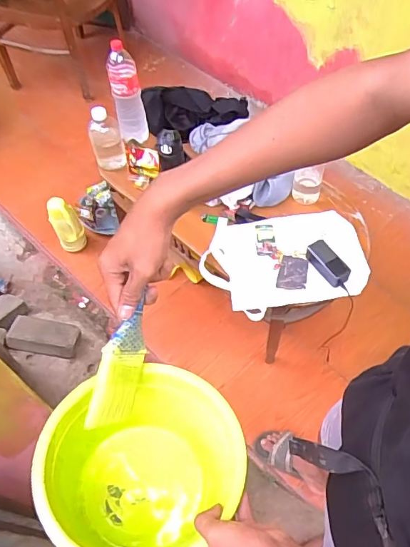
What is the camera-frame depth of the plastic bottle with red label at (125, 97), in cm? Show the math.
Opposite edges: (115, 39), (137, 142)
Real span across the line of sight ≈ 34.1 cm
Span in pixels = √((137 − 115)² + (142 − 39)²) = 105 px
Focal length ≈ 460 px
Depth = focal length × real span / span in pixels = 460 × 34.1 / 105 = 149.4 cm
